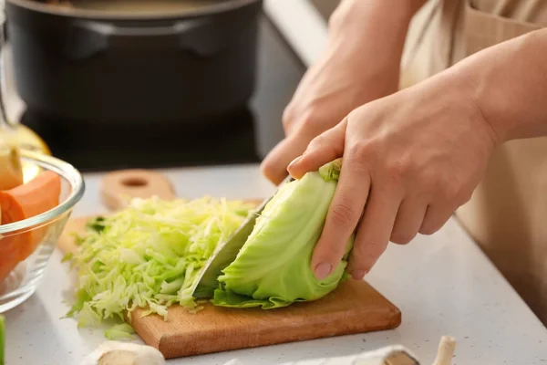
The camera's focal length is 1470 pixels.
[INFO] lens-to-halved cabbage at (285, 247) distance: 99.2 centimeters
[INFO] lens-to-shredded cabbage at (149, 255) distance: 105.5 centimeters
[INFO] lens-to-point (12, 233) distance: 98.2 centimeters
